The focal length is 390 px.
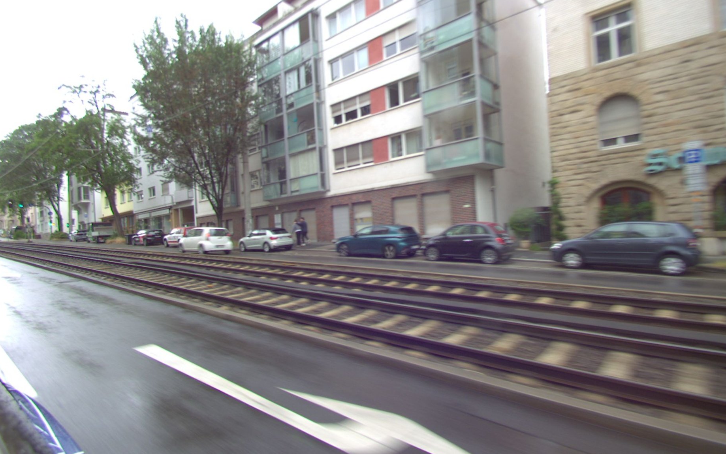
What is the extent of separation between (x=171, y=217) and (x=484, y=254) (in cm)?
3708

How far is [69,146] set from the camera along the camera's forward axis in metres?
35.7

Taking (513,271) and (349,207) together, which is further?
(349,207)

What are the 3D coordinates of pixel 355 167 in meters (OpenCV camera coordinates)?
(-0.45, -3.58, 24.46)

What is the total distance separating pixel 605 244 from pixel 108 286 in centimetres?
1416

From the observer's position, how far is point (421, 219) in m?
21.3

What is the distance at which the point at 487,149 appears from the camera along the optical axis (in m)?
18.8

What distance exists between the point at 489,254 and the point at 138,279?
40.2 feet

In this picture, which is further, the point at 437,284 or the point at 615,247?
the point at 615,247

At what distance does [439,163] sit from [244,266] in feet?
34.7

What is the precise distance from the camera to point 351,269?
12.9 meters

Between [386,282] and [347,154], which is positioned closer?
[386,282]

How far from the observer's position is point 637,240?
11.2m

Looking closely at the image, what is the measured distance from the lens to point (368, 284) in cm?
1091

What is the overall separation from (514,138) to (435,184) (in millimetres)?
6936

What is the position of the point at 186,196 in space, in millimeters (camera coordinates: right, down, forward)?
(-17322, -2953, 38424)

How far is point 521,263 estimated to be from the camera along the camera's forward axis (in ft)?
47.0

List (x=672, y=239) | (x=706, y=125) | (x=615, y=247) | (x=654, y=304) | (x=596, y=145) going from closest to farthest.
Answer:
(x=654, y=304) → (x=672, y=239) → (x=615, y=247) → (x=706, y=125) → (x=596, y=145)

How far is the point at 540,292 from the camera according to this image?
838 cm

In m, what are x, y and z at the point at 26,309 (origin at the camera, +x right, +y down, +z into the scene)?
(-6.81, 1.62, 7.87)

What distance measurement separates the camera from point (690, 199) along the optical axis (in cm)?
1395

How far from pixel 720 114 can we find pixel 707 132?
2.52 metres

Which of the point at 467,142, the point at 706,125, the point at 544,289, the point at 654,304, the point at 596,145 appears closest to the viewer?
the point at 654,304
